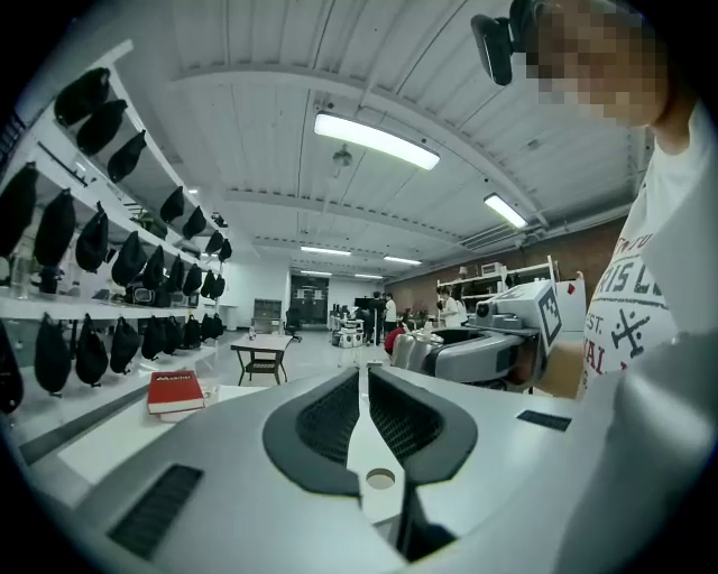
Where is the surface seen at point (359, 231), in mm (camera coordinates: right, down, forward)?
(-5, -1237, 3810)

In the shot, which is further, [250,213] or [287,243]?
[287,243]

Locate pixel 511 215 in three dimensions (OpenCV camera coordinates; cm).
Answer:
(234.6, -107.5, 200.3)

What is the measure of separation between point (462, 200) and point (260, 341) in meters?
3.692

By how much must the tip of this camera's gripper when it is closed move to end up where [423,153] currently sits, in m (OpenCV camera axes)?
(0.581, -1.277, 1.170)

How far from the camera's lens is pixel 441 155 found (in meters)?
1.628

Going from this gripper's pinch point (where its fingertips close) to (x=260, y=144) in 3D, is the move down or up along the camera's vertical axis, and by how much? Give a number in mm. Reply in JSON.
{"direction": "up", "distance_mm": 1701}

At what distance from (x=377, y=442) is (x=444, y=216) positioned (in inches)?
141.49

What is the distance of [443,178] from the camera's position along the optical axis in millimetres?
2021

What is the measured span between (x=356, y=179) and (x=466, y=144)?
1.488 m

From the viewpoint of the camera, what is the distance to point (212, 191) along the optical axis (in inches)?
70.72

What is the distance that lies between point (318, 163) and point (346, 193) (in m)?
0.718

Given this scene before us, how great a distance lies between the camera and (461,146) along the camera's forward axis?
4.132 feet

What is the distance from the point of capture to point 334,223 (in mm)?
3475

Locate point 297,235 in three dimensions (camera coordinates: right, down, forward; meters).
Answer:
(-1.583, -1.255, 4.105)

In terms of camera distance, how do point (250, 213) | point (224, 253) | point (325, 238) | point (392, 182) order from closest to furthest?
point (224, 253) < point (392, 182) < point (250, 213) < point (325, 238)

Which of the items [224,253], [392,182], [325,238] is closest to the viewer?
[224,253]

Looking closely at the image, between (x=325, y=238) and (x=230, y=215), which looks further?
(x=325, y=238)

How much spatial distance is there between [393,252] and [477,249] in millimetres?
2232

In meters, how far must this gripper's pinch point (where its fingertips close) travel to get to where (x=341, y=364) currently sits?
3.390

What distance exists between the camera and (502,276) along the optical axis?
2988mm

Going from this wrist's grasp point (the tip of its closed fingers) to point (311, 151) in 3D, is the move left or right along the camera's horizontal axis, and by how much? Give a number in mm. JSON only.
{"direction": "left", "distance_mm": 589}

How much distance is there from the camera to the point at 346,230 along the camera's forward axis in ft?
12.351

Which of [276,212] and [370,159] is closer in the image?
[370,159]

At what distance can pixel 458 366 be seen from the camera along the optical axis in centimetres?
10.4

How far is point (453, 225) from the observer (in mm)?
3311

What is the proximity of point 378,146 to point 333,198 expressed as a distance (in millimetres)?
1543
